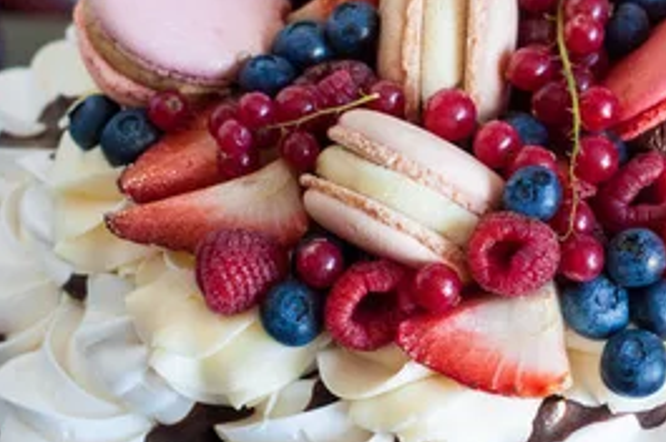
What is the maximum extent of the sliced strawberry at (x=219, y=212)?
About 1.6 inches.
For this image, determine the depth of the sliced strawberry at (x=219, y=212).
About 18.3 inches.
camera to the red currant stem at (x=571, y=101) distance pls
About 18.3 inches.
